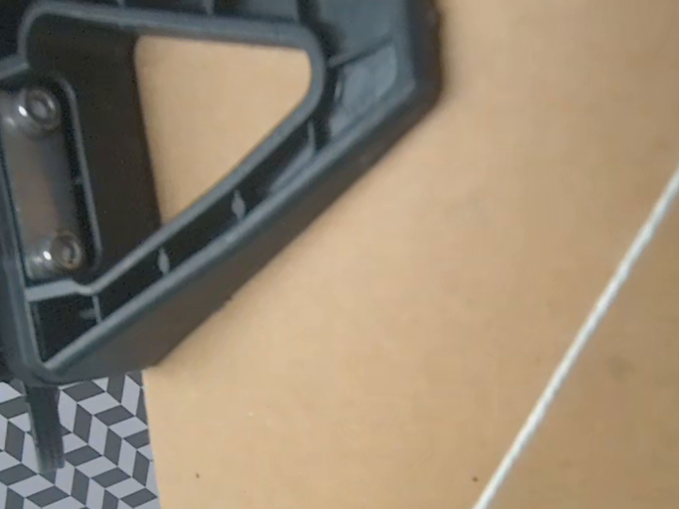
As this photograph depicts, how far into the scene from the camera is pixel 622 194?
8.1 cm

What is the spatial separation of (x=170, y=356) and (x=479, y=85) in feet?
0.237

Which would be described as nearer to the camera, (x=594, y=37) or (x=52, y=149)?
(x=594, y=37)

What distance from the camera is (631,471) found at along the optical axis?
0.289ft

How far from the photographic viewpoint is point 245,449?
12.3 cm

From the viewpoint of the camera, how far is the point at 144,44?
11.8cm

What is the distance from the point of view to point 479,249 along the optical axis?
0.298 feet

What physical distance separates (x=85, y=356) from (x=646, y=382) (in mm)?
87

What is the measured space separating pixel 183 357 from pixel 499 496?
0.062 meters

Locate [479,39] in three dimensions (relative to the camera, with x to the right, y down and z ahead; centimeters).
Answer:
(1.6, -2.2, 8.7)

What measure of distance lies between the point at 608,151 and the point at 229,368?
0.227 feet

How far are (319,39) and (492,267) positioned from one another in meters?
0.035

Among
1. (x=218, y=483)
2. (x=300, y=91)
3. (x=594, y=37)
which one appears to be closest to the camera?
(x=594, y=37)

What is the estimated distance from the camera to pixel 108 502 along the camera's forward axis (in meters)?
0.624

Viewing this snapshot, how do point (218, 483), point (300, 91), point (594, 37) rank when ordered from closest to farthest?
point (594, 37)
point (300, 91)
point (218, 483)

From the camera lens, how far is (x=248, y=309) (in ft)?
0.373

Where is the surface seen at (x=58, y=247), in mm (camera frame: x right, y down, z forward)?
(-49, -1, 113)

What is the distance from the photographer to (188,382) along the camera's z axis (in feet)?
0.411

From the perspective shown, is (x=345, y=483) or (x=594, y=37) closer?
(x=594, y=37)

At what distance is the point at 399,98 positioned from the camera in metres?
0.088

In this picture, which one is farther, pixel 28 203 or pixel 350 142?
pixel 28 203

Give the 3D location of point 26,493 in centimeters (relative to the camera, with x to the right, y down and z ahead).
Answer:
(-29.5, 20.8, 57.3)
